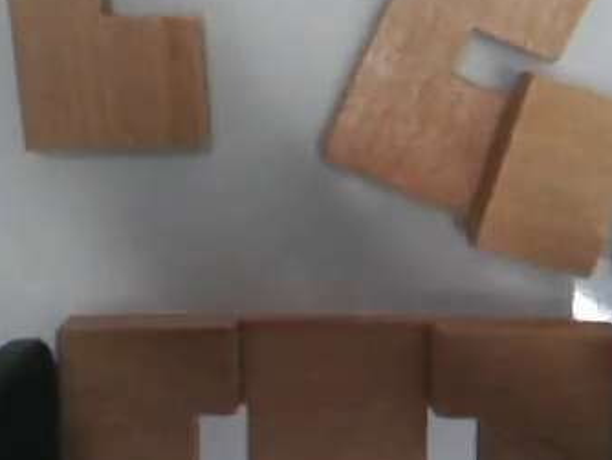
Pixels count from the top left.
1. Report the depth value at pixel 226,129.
0.133m
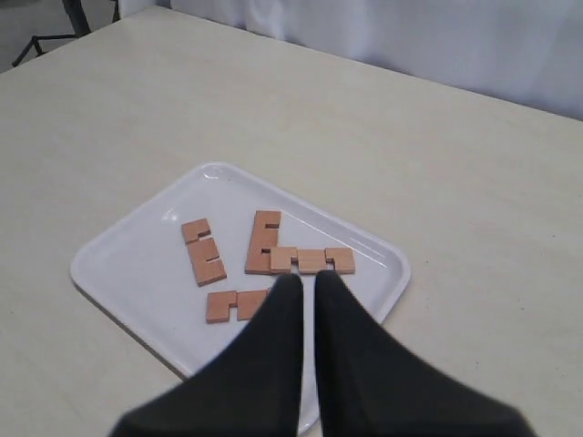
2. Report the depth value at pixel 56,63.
0.714m
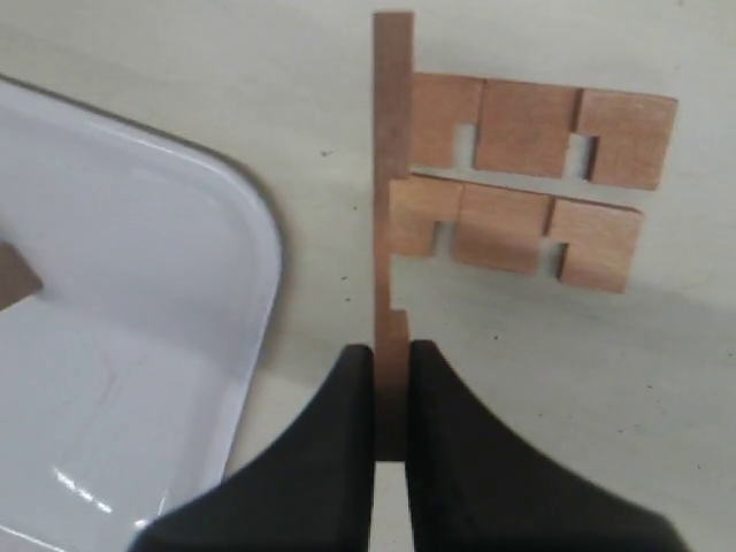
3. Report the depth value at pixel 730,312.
0.170m
